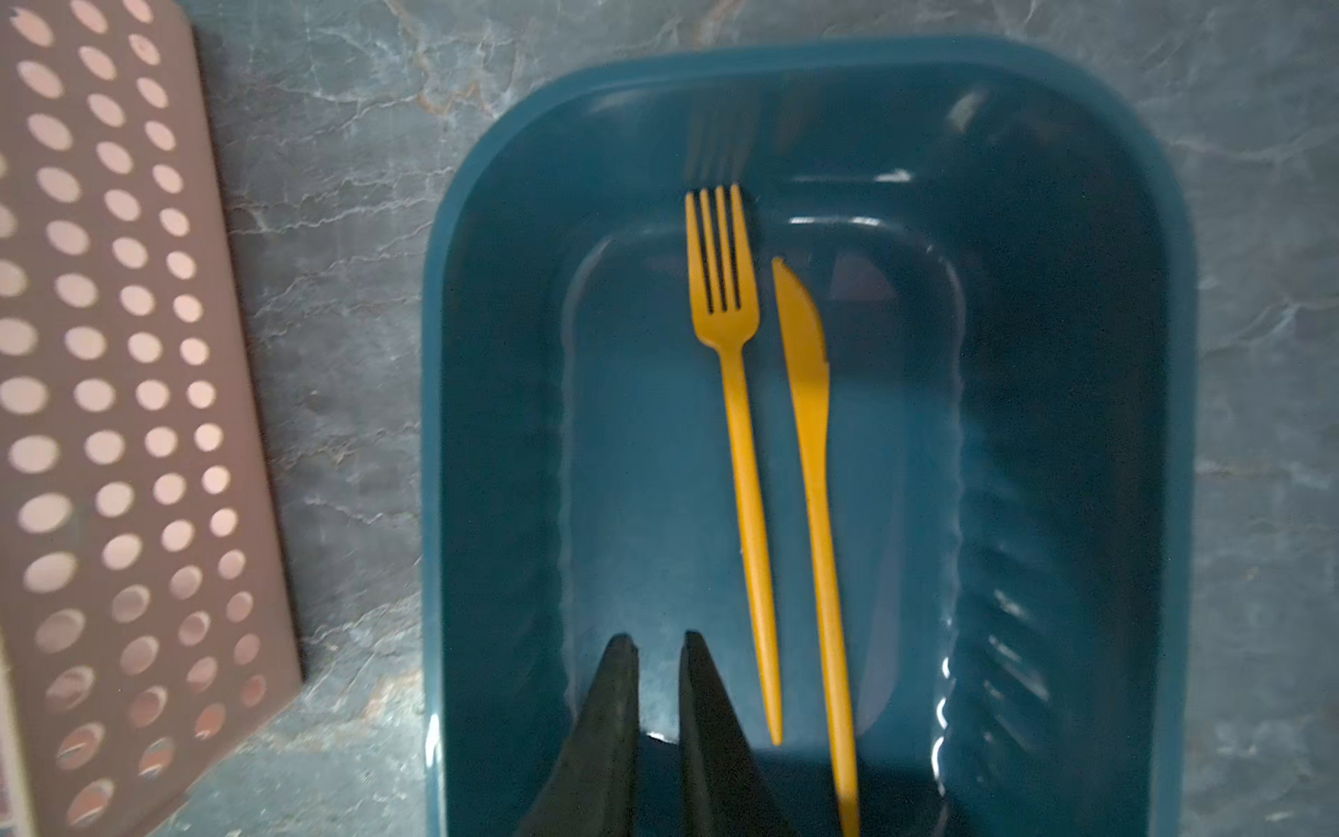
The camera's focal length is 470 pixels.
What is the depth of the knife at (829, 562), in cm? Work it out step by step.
Actual size ≈ 17.3 cm
Endpoints: (795, 275), (858, 800)
Size in the image = √((858 - 795)² + (800 - 275)²) = 529 px
Depth = focal length × actual size / size in the image = 470 × 17.3 / 529 = 15.4 cm
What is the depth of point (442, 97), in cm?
18.0
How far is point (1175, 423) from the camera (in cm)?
9.2
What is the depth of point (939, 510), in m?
0.156
